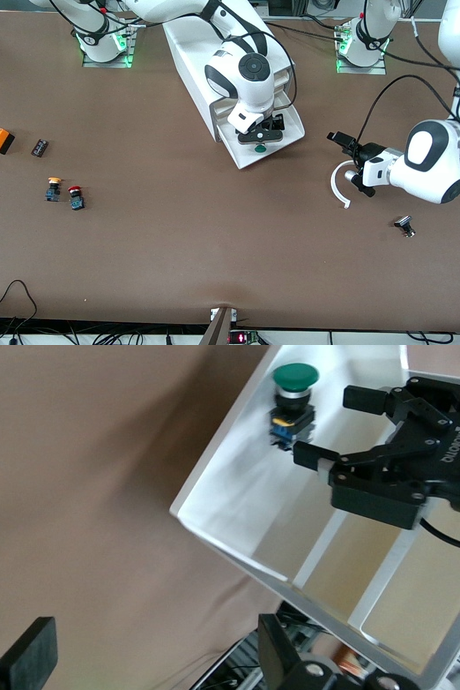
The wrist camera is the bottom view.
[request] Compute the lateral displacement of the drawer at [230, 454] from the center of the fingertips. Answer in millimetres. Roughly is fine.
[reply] right by 56
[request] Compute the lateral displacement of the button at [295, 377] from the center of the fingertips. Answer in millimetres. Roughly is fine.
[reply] right by 111
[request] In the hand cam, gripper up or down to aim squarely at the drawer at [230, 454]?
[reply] up
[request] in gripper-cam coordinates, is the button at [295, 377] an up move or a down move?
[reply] up
